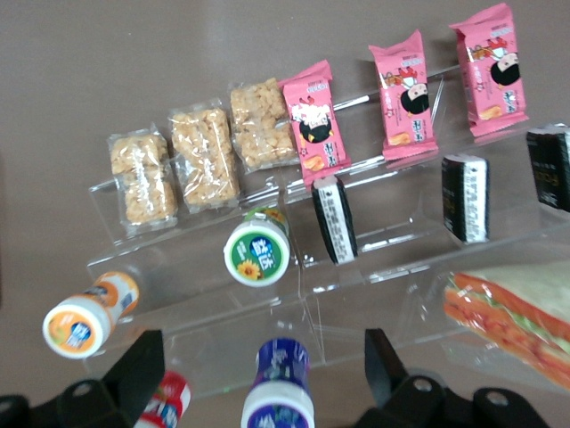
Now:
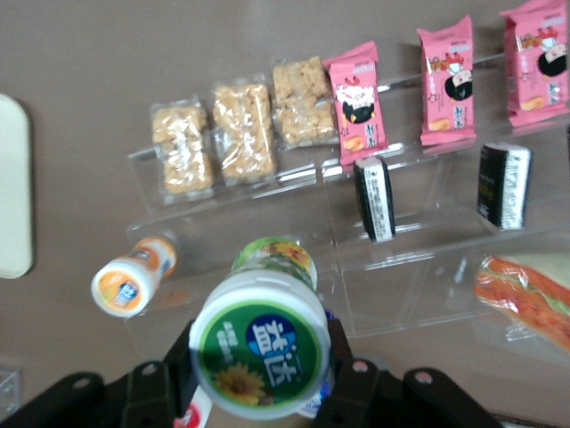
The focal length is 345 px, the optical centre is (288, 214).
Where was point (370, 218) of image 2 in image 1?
[330, 240]
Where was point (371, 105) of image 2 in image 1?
[328, 124]
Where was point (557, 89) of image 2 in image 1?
[513, 97]
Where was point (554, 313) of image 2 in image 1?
[519, 330]
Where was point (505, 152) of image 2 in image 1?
[462, 164]
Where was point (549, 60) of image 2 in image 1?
[501, 69]
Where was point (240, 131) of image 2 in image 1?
[200, 157]
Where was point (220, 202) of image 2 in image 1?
[184, 230]
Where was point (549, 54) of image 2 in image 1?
[502, 64]
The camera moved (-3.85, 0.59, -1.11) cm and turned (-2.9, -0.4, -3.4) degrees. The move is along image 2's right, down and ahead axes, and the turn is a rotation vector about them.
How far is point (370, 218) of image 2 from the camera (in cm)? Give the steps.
Match in image 1: (330, 240)
Lens distortion: small
Corrected for the turn = (330, 240) rotated by (2.9, 0.4, 3.4) degrees = (331, 225)
Disparity in x = 331 - 370 = -39 px
Pixels from centre = 331 - 288 = 43 px
Depth = (focal length * move right - pixels from centre * move ahead) / disparity = (345 * (-3.85) - 43 * (-1.11)) / (-39) = (-1328.25 - (-47.73)) / (-39) = -1280.52 / (-39) = 32.8 cm
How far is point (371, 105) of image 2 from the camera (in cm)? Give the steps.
Match in image 1: (328, 124)
Lens distortion: small
Corrected for the turn = (328, 124) rotated by (2.9, 0.4, 3.4) degrees = (337, 108)
Disparity in x = 337 - 371 = -34 px
Pixels from centre = 337 - 288 = 49 px
Depth = (focal length * move right - pixels from centre * move ahead) / disparity = (345 * (-3.85) - 49 * (-1.11)) / (-34) = (-1328.25 - (-54.39)) / (-34) = -1273.86 / (-34) = 37.5 cm
